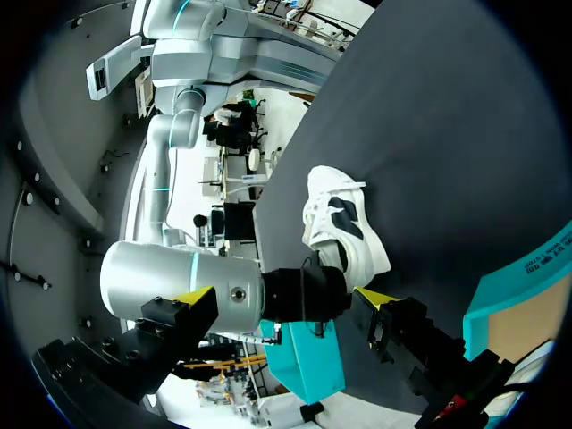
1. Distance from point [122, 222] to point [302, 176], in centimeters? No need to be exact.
Around 324 centimeters, point to point.
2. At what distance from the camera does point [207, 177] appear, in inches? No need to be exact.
Somewhere near 147 inches.
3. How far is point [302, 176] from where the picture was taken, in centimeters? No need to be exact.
The depth is 67 centimeters.
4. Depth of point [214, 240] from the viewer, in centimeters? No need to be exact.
Around 318 centimeters.
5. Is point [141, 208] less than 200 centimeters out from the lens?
No.
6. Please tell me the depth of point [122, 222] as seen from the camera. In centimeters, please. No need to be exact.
Its depth is about 231 centimeters.
